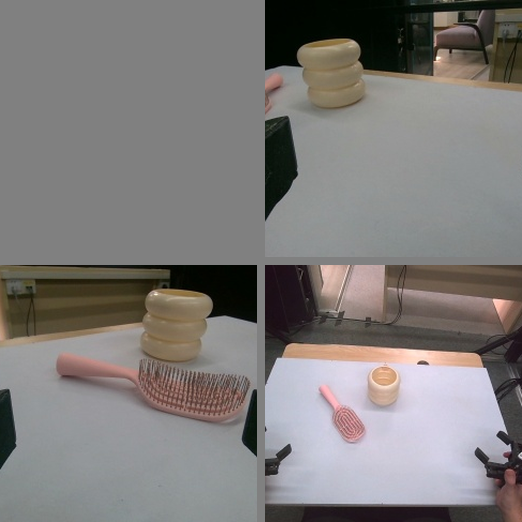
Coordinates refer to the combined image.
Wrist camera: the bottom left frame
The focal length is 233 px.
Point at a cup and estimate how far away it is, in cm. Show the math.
Position in the image: (177, 324)
Edges: (142, 320), (206, 329)
Size in the image = sqrt((206 - 142)**2 + (329 - 320)**2) = 65 px
Actual size ~ 10.0 cm
Distance from the camera = focal length * actual size / size in the image = 233 * 10.0 / 65 = 35.8 cm
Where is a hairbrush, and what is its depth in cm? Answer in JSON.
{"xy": [177, 387], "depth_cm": 26.0}
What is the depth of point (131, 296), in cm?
172.3
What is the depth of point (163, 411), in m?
0.256
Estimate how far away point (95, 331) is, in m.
0.568
